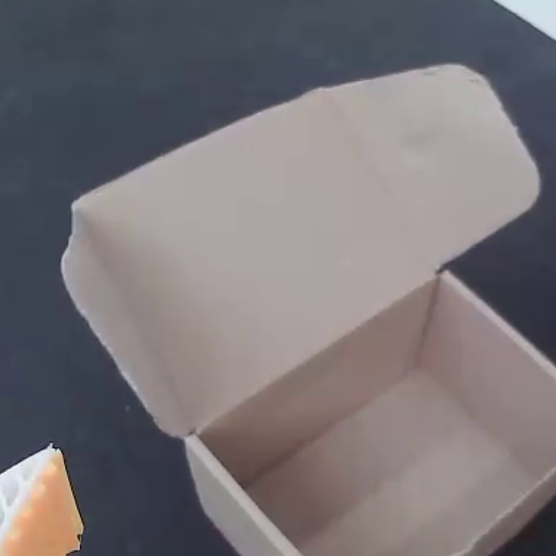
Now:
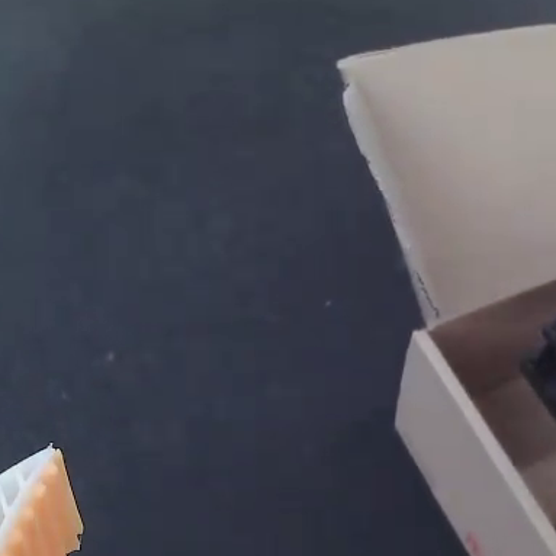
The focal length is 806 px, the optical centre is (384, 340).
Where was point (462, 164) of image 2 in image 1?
[201, 273]
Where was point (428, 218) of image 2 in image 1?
[178, 333]
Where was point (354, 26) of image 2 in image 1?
[121, 118]
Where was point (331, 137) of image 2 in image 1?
hidden
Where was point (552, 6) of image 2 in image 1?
[311, 48]
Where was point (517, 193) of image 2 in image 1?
[258, 287]
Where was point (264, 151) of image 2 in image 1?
[52, 268]
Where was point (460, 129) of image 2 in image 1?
[194, 240]
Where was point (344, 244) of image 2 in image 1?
hidden
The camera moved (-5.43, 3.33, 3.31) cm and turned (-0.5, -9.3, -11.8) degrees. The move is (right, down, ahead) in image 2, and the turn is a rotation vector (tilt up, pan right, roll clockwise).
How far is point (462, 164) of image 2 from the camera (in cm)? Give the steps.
Same point in image 1: (201, 273)
Lens distortion: too large to triangulate
Estimated depth ≈ 36.2 cm
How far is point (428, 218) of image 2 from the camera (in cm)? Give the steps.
Same point in image 1: (178, 333)
Lens distortion: too large to triangulate
Estimated depth ≈ 35.4 cm
